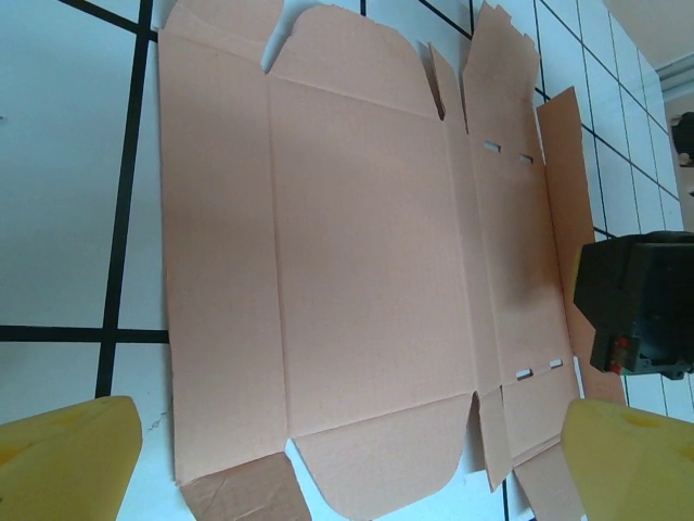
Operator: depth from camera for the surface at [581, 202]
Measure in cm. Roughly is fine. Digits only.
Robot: 30
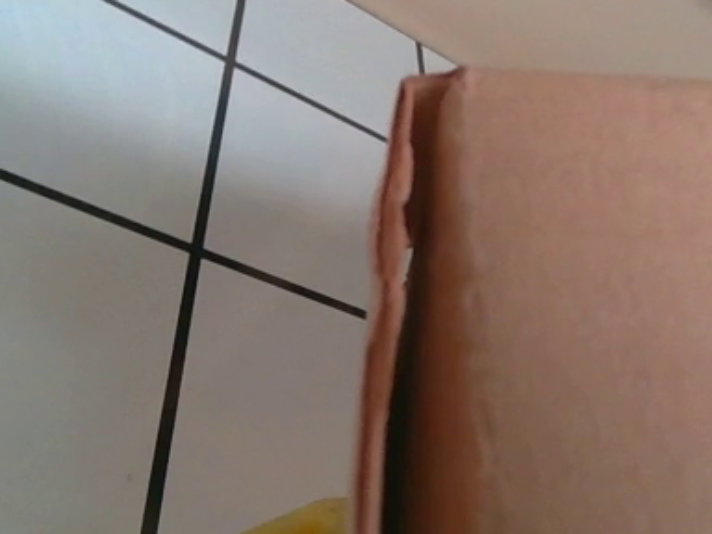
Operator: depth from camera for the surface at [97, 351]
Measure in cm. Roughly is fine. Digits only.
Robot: 19
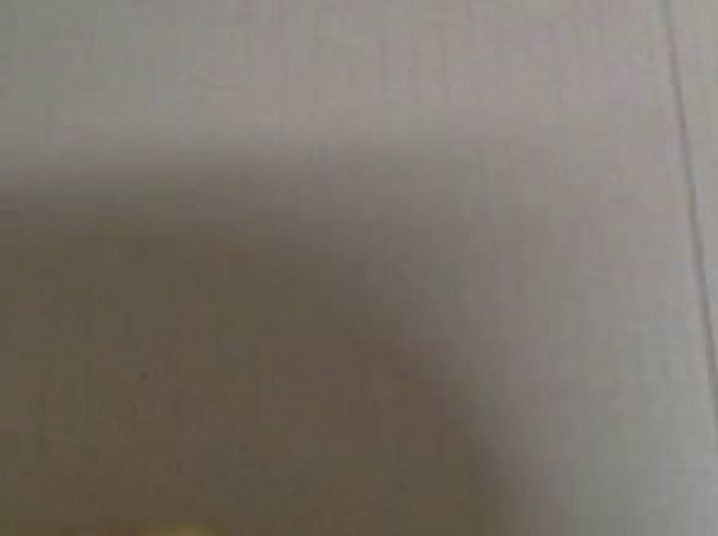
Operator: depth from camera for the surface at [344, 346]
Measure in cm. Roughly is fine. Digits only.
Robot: 11
